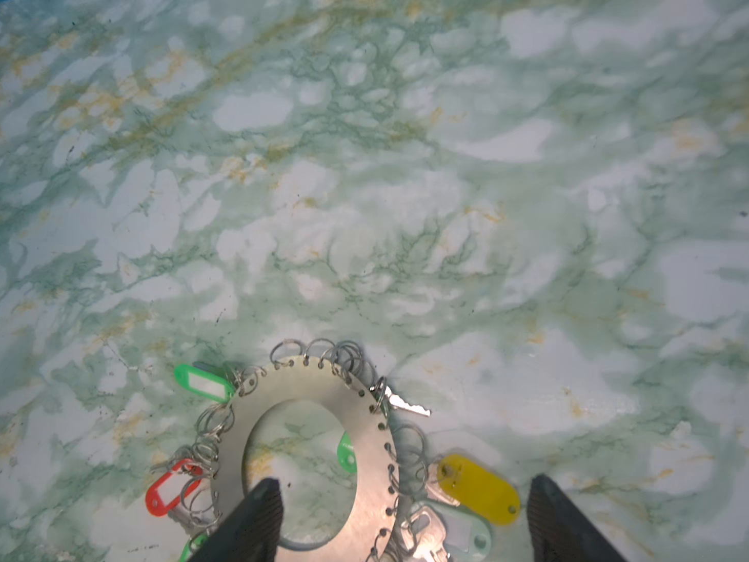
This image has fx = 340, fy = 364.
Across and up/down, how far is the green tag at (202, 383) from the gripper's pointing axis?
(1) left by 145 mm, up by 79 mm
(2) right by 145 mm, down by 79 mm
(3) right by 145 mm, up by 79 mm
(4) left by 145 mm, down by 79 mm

4

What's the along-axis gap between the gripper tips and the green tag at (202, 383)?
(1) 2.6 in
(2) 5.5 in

2

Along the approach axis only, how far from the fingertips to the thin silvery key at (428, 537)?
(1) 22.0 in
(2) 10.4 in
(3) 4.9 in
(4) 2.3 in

4

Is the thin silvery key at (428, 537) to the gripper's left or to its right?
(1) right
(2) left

1

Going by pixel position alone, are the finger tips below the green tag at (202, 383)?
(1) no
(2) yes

2

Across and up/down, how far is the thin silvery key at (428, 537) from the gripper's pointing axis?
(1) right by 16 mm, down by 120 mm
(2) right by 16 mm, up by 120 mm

1

